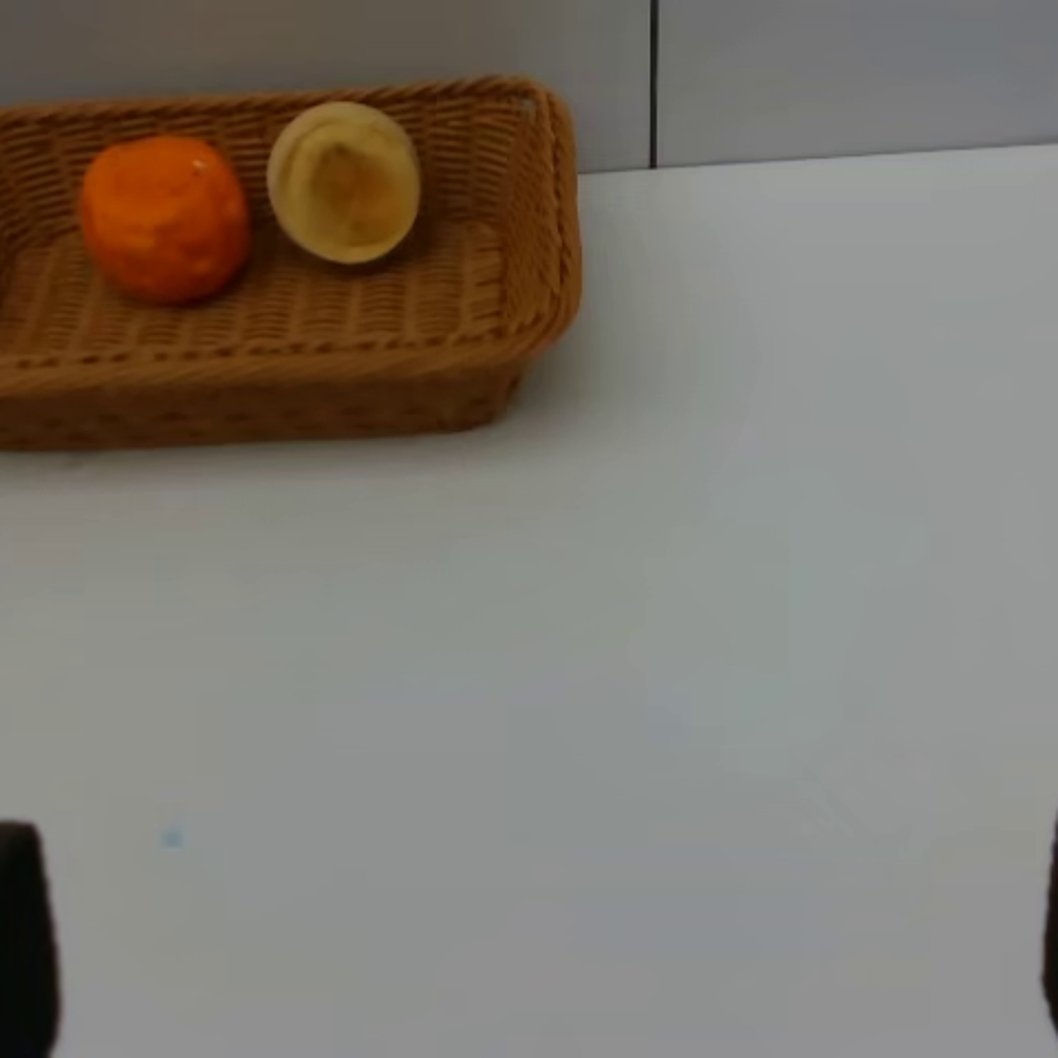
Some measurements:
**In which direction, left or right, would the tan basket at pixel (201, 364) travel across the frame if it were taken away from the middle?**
left

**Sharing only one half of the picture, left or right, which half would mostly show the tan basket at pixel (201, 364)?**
left

